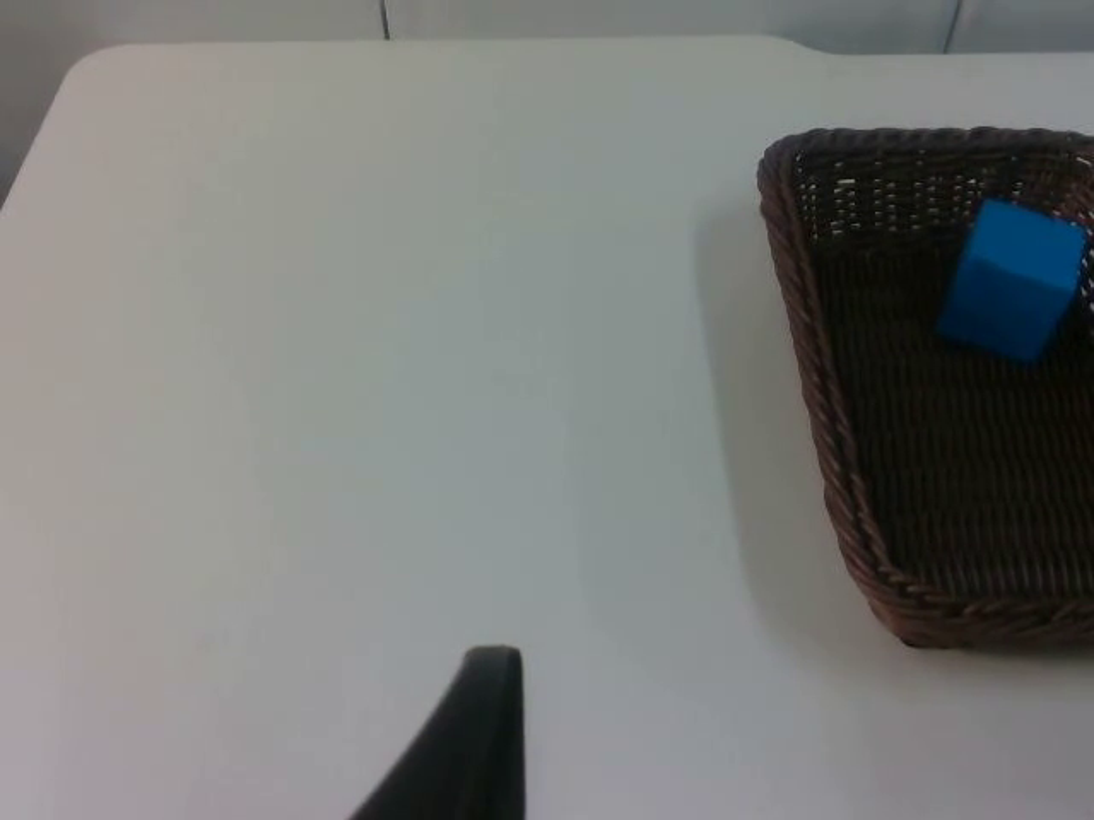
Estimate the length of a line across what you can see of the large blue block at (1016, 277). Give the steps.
True span ≈ 7.0 cm
Opposite edges: (991, 352), (1038, 213)
Span in the image = sqrt((1038 - 991)^2 + (352 - 213)^2) = 147 px
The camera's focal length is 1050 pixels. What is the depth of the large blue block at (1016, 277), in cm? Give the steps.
Distance = focal length * true span / span in the image = 1050 * 7.0 / 147 = 50.0 cm
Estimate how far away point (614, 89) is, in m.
0.703
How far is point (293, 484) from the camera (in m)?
0.490
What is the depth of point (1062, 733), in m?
0.413
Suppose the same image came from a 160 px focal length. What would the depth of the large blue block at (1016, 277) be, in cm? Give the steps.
Distance = focal length * true span / span in the image = 160 * 7.0 / 147 = 7.6 cm
